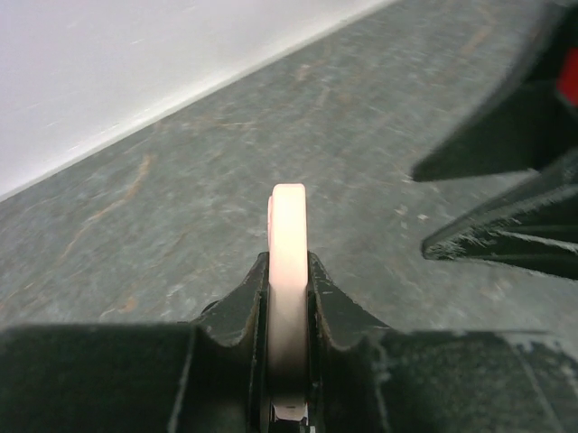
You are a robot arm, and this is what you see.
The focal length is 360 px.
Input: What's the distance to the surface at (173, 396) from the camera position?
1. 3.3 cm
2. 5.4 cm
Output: 1. 3.3 cm
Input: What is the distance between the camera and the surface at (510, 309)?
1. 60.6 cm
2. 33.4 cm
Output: 2. 33.4 cm
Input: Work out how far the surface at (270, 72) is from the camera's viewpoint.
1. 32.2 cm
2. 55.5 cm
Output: 2. 55.5 cm
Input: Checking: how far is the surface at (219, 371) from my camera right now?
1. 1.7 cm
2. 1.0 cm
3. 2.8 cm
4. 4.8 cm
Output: 4. 4.8 cm
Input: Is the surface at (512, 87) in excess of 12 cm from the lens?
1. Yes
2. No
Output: 1. Yes
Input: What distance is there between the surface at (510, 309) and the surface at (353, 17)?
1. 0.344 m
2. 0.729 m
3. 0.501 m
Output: 3. 0.501 m
